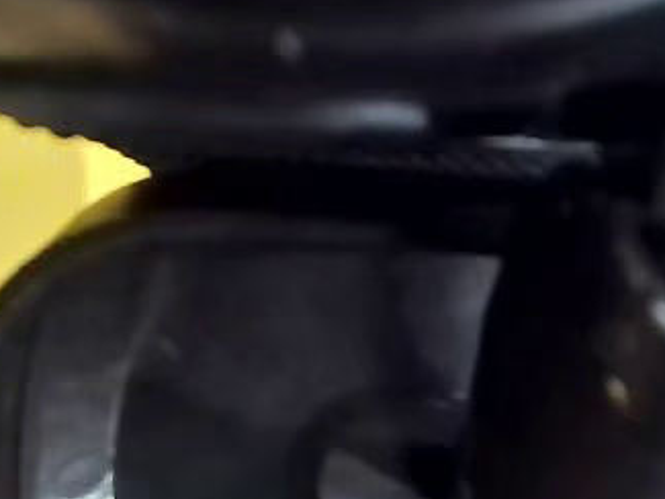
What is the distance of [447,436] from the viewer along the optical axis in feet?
0.282

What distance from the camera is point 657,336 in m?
0.045

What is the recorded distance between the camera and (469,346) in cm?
7.9

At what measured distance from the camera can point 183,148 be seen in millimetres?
63

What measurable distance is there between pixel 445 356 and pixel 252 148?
1.53 inches

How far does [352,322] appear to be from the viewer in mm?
81

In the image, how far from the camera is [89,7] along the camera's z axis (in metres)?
0.050

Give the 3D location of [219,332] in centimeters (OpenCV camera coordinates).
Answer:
(-1.5, 1.1, 8.4)

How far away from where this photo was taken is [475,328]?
78mm

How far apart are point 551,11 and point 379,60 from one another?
0.013 meters

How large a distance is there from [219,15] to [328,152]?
0.016 metres

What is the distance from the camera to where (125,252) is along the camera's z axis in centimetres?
7.6

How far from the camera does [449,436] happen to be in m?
0.086

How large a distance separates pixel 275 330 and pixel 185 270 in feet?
0.046

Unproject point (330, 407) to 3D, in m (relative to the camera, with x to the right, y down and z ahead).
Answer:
(0.000, 0.023, 0.086)

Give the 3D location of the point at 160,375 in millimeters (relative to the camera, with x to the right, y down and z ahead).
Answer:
(-24, 18, 87)
